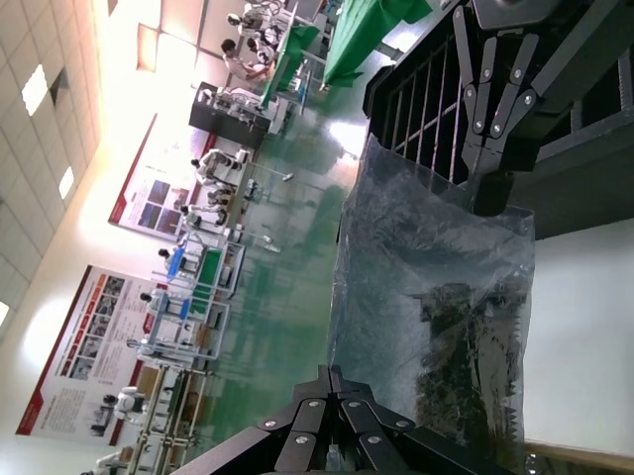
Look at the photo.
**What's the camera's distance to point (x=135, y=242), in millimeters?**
6790 millimeters, roughly.

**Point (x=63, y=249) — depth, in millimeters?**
6481 millimeters, roughly.

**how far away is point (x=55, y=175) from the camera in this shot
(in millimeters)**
I'd say 5975 millimeters.

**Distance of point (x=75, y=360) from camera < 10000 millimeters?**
yes

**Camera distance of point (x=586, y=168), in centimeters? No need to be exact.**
The depth is 32 centimeters.

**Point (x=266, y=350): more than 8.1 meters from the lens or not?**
no

